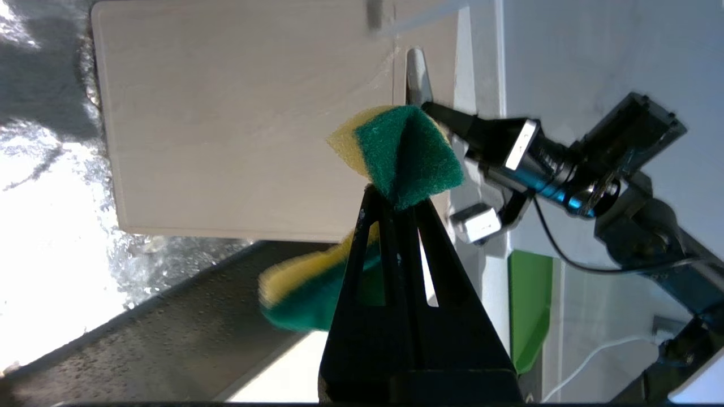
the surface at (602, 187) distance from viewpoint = 344 mm.
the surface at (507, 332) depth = 871 mm.
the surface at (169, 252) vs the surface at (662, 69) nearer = The surface at (169, 252).
